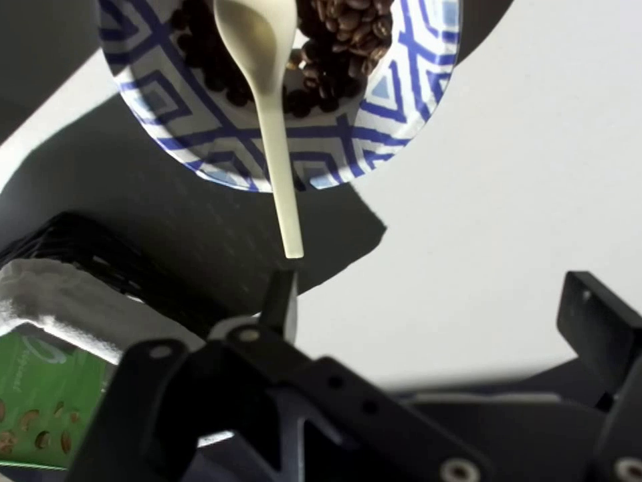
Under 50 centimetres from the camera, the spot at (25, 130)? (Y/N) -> Y
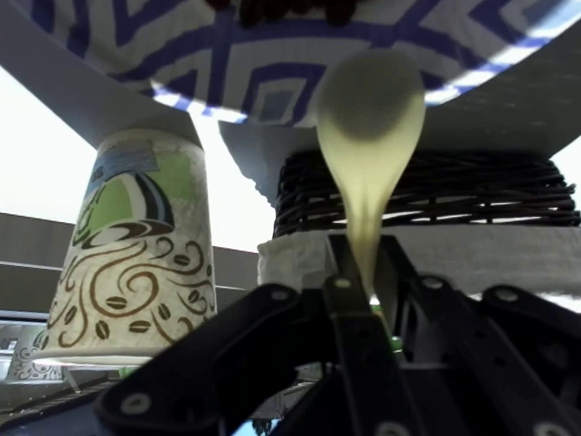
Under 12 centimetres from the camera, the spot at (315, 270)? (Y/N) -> N
